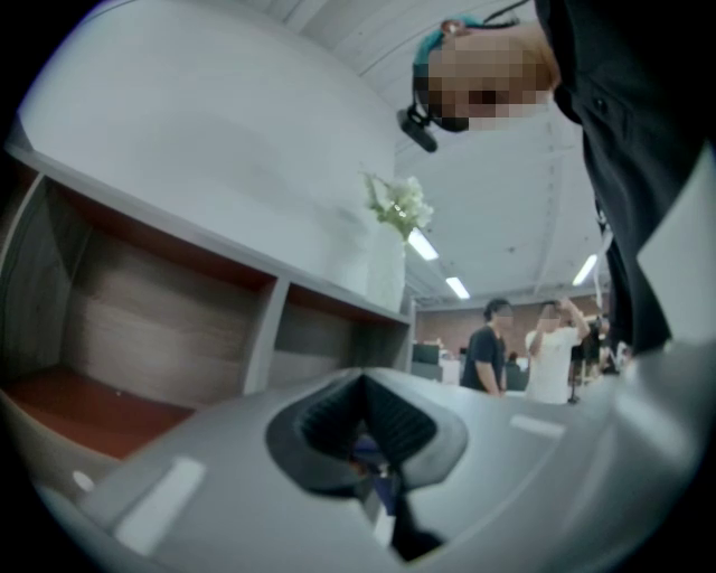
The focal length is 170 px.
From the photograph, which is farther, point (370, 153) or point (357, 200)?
point (370, 153)

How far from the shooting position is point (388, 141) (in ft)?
2.33

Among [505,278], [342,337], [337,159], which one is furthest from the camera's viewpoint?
[505,278]

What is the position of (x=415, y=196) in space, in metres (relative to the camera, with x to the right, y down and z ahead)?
(0.128, -0.205, 0.345)

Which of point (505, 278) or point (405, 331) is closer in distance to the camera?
point (405, 331)

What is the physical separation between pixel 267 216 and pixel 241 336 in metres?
0.21

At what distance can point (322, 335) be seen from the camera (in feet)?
1.08

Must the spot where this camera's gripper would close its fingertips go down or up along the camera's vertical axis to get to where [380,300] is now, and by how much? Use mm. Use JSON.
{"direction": "up", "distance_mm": 29}

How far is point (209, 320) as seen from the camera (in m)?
0.19

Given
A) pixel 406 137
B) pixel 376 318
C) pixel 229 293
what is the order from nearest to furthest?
pixel 229 293 < pixel 376 318 < pixel 406 137

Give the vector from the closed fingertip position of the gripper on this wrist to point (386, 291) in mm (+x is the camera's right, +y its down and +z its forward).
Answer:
(41, -44, 187)

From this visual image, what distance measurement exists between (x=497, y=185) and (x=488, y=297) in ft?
11.34

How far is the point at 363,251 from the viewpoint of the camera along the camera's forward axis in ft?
1.47

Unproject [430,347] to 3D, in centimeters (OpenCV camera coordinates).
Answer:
(97.4, 83.5, 213.2)

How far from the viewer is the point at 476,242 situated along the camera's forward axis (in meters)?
2.26

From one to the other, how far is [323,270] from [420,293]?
4292 millimetres

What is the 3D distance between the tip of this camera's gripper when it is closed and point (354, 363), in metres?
0.29

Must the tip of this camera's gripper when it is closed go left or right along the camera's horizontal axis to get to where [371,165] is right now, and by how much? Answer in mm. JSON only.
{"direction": "right", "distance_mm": 41}

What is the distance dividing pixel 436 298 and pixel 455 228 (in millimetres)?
2646

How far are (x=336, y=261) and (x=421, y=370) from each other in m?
2.14

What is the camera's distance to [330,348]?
338mm

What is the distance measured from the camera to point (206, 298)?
0.19m

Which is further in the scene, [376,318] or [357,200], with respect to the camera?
[357,200]

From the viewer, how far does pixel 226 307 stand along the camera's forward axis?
0.674 ft

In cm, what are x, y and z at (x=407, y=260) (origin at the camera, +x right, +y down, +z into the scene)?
(93.8, -50.7, 314.2)

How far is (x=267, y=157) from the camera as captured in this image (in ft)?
0.90

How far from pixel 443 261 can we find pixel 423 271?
0.54 metres
